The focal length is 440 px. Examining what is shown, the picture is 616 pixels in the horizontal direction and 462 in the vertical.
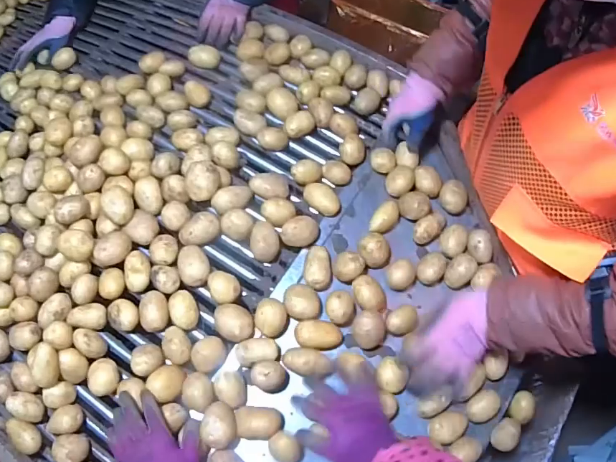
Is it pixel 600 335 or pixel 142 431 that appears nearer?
pixel 600 335

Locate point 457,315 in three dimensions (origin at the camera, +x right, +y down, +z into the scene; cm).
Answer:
(20.6, 10.9, 57.4)

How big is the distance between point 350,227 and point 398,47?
2.057 ft

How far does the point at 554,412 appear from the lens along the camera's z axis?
723mm

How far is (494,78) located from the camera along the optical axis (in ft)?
1.600

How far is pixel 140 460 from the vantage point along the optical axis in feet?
1.609

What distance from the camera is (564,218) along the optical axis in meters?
0.465

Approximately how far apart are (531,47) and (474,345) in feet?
1.284

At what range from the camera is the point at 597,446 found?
0.946 m

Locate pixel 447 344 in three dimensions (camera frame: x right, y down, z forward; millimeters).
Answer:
(194, 149, 570)

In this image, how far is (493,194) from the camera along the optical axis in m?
0.624

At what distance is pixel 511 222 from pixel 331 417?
0.352 metres

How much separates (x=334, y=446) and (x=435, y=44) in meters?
0.617

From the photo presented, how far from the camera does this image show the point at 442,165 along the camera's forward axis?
797 millimetres

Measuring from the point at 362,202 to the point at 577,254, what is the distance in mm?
363

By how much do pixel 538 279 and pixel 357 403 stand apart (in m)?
0.284

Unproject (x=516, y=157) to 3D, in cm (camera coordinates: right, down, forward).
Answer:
(26.0, -10.0, 50.5)

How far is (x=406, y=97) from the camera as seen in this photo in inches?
27.71

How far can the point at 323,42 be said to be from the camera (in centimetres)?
85.3
